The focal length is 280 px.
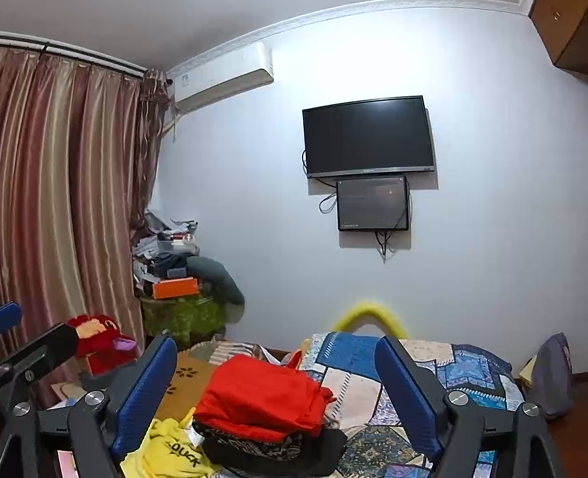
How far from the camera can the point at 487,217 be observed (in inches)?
49.33

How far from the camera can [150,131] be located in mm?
1909

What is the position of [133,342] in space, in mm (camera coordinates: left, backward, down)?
(710, -1048, 449)

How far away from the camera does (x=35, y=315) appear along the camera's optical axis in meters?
1.025

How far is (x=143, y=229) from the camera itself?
1911 mm

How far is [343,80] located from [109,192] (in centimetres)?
162.5

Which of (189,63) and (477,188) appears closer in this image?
(477,188)

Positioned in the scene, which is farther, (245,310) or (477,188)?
(245,310)

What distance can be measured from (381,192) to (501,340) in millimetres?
1094

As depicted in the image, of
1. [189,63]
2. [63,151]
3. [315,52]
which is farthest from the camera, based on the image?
[189,63]

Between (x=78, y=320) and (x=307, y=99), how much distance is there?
5.663 feet

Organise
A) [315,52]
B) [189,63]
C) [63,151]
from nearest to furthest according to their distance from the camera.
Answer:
[63,151] → [315,52] → [189,63]

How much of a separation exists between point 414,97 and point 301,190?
0.866 m

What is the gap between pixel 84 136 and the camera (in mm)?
1363

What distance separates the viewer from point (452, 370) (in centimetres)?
67.5

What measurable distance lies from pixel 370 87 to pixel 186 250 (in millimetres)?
1506

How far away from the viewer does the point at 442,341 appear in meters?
1.368

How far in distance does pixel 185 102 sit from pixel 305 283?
5.204 feet

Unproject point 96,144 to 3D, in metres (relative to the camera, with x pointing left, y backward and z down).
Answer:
(1.270, -1.457, -0.656)

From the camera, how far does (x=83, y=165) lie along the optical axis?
4.496 feet

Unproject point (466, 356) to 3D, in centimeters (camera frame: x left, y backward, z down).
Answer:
(-55.3, -71.8, 35.2)

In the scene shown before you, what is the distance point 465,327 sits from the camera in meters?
1.315

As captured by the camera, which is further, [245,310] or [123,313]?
[245,310]
